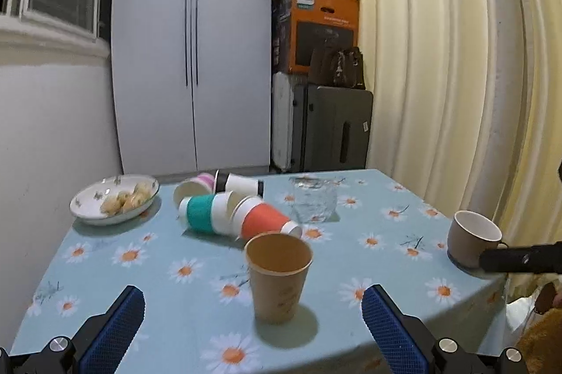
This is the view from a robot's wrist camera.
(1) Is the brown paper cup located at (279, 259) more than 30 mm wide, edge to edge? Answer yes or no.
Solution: Yes
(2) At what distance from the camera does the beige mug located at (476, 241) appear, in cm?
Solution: 31.4 cm
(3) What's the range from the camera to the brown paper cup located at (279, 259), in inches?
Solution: 11.9 in
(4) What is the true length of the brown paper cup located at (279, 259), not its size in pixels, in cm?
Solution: 10.1 cm
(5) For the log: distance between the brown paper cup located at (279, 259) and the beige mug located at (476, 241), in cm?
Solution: 31.6 cm
